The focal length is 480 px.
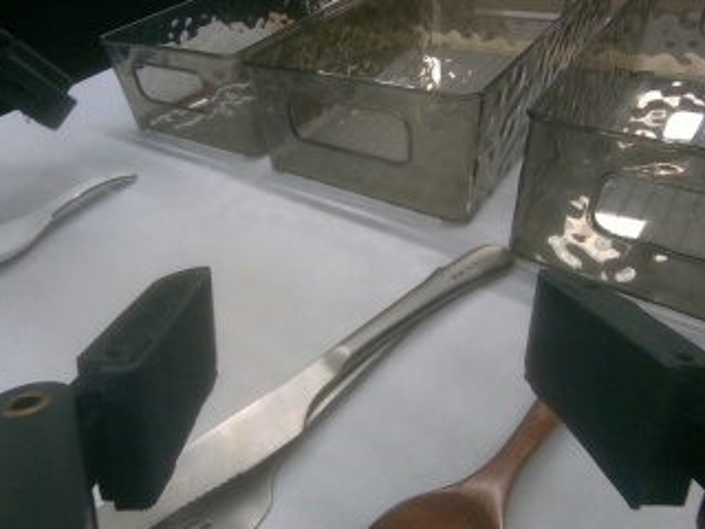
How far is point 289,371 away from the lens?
0.700ft

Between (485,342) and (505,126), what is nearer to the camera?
(485,342)

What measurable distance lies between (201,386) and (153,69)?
33.6 centimetres

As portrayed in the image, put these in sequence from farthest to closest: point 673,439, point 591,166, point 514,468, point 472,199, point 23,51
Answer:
1. point 23,51
2. point 472,199
3. point 591,166
4. point 514,468
5. point 673,439

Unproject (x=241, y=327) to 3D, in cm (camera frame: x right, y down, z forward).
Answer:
(-5.5, 3.1, 23.4)

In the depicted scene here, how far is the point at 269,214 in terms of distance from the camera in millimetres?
301

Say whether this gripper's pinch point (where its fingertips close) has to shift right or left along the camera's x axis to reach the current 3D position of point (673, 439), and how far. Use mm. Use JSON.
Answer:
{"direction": "right", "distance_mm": 41}

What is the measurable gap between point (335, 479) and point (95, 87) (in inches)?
19.69

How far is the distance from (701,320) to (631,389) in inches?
6.81

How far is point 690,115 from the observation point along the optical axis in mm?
341

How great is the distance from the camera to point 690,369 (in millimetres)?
65

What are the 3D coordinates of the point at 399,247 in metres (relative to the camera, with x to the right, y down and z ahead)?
(0.026, -0.009, 0.266)

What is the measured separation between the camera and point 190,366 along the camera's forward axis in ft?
0.280

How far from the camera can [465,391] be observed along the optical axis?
198 millimetres

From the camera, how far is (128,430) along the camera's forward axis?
0.067m

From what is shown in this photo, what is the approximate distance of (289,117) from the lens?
0.298 m

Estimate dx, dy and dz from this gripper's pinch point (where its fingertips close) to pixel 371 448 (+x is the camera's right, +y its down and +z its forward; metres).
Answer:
(0.004, 0.064, 0.071)

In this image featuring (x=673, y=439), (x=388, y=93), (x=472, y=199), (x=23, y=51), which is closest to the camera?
(x=673, y=439)

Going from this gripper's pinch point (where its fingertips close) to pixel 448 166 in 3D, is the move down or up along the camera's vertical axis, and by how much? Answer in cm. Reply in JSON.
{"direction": "up", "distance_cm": 5.7}

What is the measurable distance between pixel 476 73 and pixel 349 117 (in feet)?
0.629

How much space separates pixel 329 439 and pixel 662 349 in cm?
14.1

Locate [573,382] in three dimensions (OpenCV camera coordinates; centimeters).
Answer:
(3.8, 2.0, 8.5)

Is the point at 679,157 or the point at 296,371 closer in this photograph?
the point at 679,157

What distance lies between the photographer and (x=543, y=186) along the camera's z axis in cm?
21.5

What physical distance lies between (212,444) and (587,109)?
0.878ft

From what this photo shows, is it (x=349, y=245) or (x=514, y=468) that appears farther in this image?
(x=349, y=245)

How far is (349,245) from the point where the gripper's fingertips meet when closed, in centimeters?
16.1
